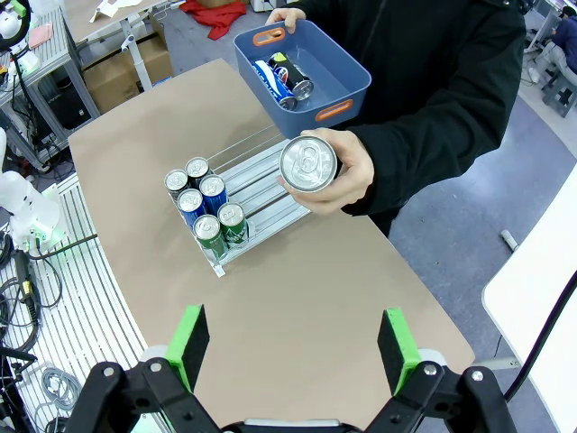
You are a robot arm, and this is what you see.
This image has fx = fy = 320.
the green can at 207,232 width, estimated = 45 millimeters
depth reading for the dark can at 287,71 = 602 millimeters
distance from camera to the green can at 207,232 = 595 millimeters
